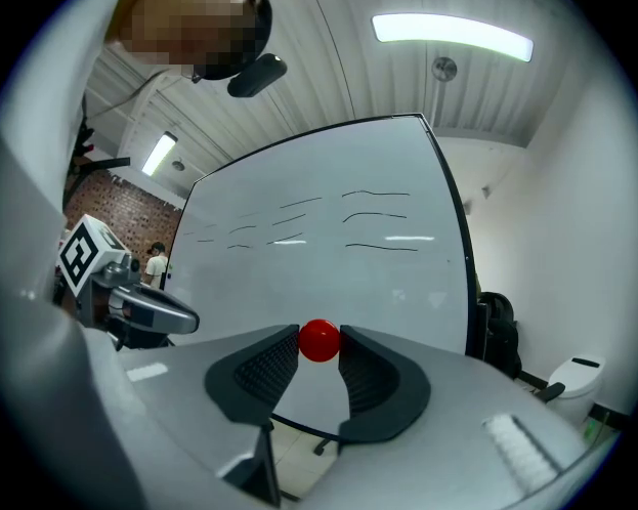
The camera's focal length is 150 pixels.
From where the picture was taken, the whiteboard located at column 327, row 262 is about 29.9 centimetres away.
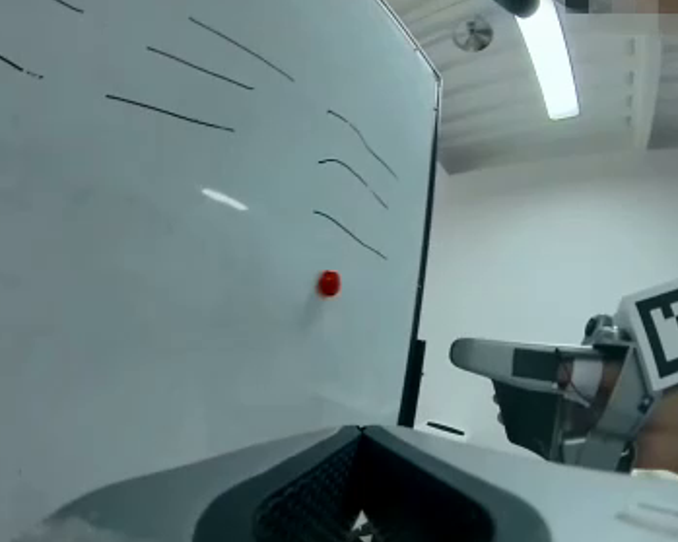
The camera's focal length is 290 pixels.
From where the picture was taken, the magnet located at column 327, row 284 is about 30.9 centimetres away.
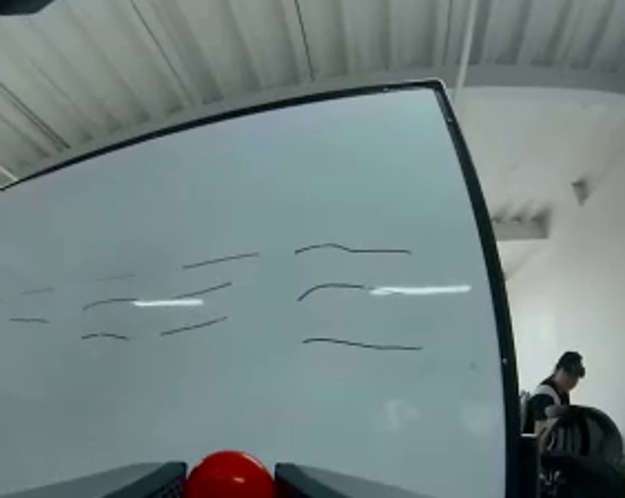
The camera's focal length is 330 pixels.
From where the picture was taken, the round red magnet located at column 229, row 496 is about 8.5 centimetres away.
